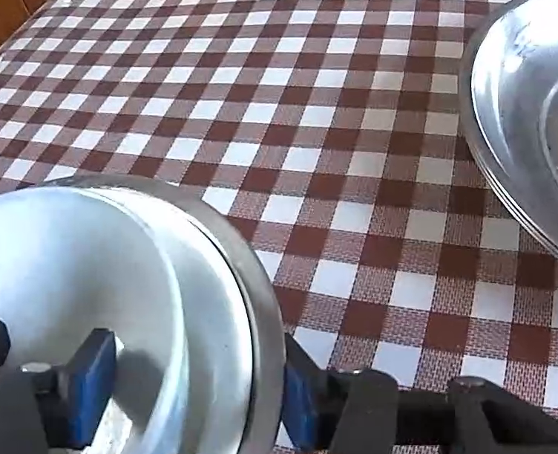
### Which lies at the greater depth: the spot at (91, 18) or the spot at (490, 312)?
The spot at (91, 18)

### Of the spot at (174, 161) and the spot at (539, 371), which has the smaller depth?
The spot at (539, 371)

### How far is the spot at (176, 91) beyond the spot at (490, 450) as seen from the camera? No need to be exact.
237 mm

